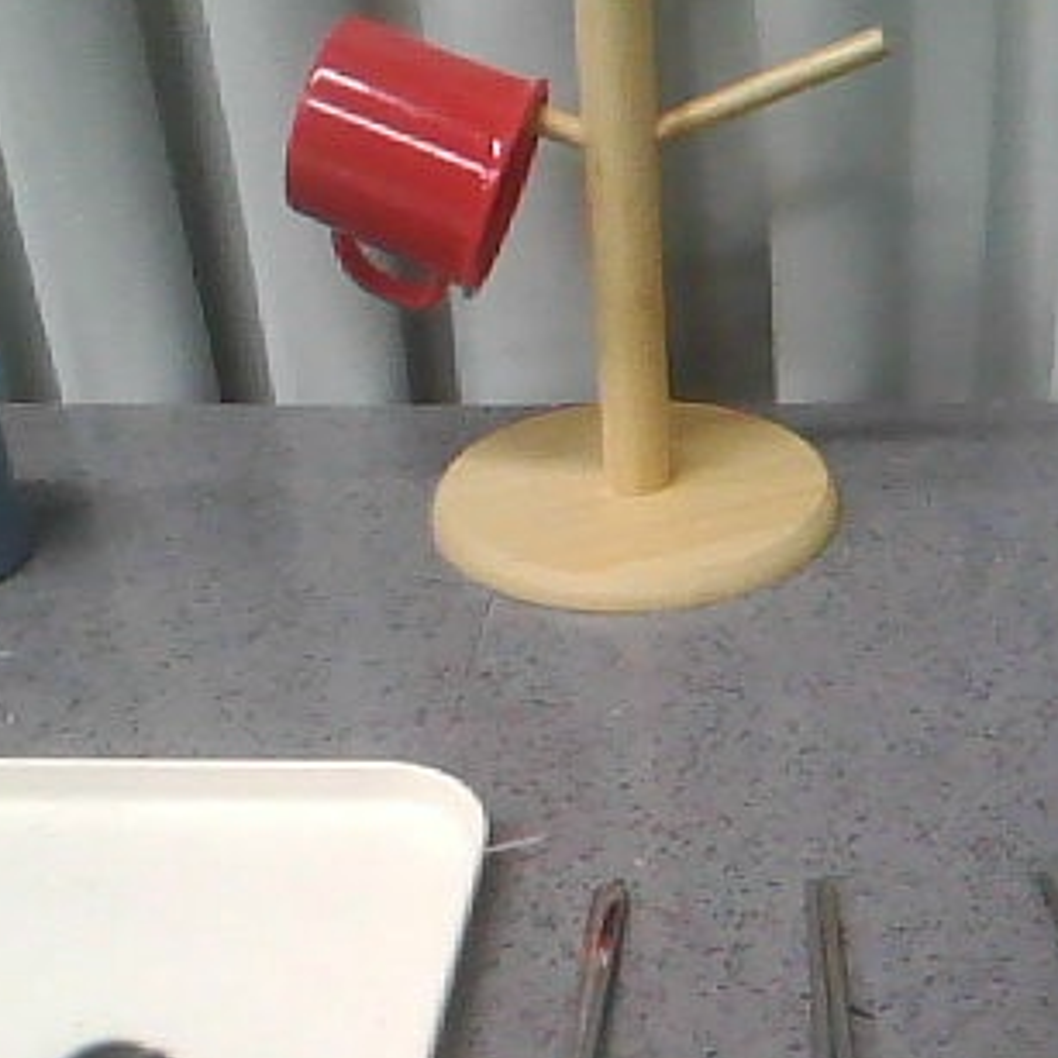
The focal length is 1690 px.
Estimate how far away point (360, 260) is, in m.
0.601
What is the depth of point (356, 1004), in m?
0.418
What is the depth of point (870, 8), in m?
0.640
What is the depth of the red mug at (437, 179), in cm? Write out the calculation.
Physical size ≈ 7.5 cm
Endpoints: (292, 128), (516, 208)
Size in pixels = √((516 − 292)² + (208 − 128)²) = 238 px
Depth = focal length × physical size ÷ size in pixels = 1690 × 7.5 ÷ 238 = 53.3 cm
